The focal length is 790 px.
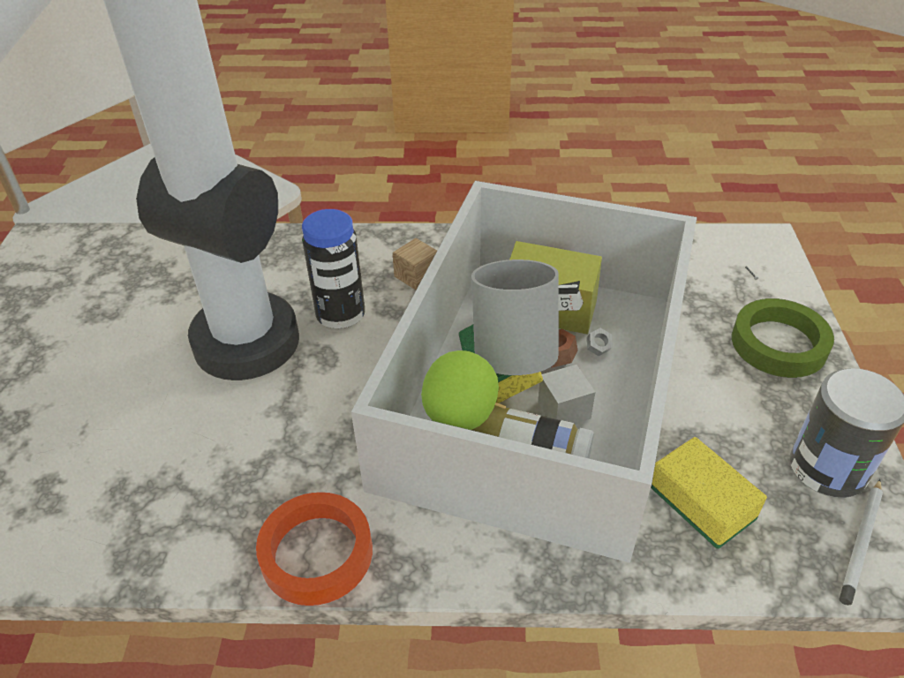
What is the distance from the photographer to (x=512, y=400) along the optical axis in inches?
33.75

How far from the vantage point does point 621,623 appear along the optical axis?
69.8cm

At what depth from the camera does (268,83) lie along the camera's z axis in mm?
2979

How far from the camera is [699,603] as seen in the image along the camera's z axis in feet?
2.265

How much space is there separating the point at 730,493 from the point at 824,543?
0.099 m

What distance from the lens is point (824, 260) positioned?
85.80 inches

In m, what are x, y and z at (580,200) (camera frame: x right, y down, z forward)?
(0.149, -0.160, 0.920)

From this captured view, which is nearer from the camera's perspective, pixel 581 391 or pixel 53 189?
pixel 581 391

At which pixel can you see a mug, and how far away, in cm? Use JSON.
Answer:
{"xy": [516, 315], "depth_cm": 73.0}

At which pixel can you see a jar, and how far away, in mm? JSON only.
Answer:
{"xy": [334, 267], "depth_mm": 875}

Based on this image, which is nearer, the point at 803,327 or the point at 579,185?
the point at 803,327

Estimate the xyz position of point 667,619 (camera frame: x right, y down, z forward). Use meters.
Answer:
(0.188, 0.243, 0.690)

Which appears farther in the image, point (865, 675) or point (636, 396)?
point (865, 675)

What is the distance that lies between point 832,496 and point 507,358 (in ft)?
1.112

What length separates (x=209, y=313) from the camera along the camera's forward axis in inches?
33.77

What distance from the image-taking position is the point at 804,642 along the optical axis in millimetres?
1412

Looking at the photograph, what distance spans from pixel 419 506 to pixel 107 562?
0.290m

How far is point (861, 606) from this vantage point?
0.686 meters

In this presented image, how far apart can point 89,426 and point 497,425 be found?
0.439m
